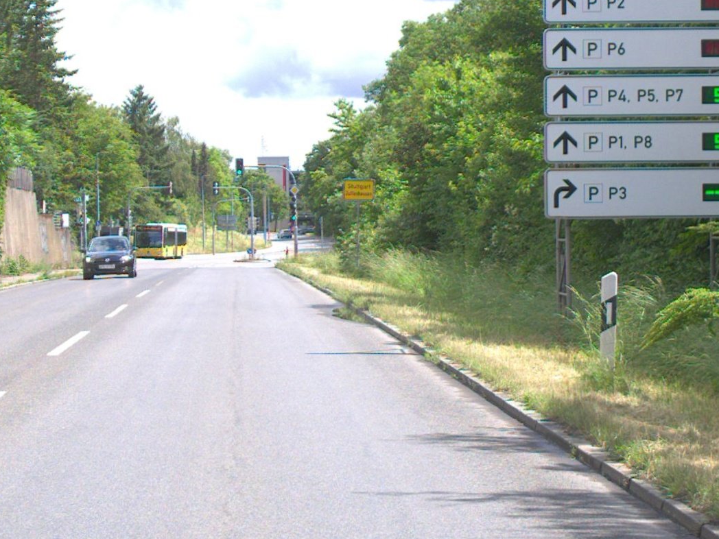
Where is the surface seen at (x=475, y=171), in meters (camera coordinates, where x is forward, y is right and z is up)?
(65.73, 3.23, 2.74)

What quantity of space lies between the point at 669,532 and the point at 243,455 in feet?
14.0

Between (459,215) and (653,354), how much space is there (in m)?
46.5

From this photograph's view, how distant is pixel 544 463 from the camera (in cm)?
1542

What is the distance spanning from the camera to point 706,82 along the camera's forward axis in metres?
28.2

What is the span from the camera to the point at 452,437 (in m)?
17.2

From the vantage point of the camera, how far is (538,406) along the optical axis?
19.2m

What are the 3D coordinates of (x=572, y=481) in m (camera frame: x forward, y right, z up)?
(14.29, 1.29, -1.27)

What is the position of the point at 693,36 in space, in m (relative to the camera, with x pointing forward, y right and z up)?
(28.13, 3.97, 2.76)

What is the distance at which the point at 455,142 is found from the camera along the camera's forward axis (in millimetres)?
69167

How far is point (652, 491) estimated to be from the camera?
1337 centimetres

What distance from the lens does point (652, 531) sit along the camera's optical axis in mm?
11955

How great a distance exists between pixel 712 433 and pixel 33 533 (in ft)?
18.7

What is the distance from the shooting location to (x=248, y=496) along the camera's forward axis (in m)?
13.1

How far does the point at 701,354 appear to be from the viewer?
2322cm

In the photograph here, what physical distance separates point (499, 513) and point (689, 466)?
4.83 ft

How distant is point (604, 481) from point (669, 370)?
9059mm
